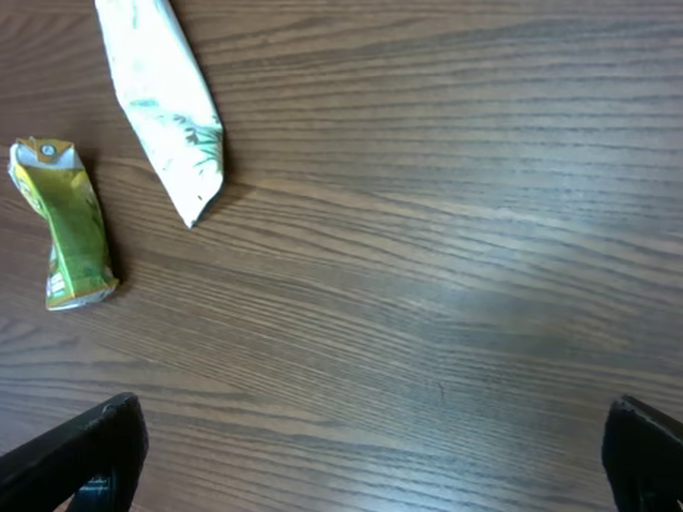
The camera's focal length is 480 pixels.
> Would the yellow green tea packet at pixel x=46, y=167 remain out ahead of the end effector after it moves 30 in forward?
No.
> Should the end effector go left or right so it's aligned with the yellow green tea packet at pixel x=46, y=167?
left
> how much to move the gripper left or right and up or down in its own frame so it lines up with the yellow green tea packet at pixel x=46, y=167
Left 10.2 in, down 1.0 in.
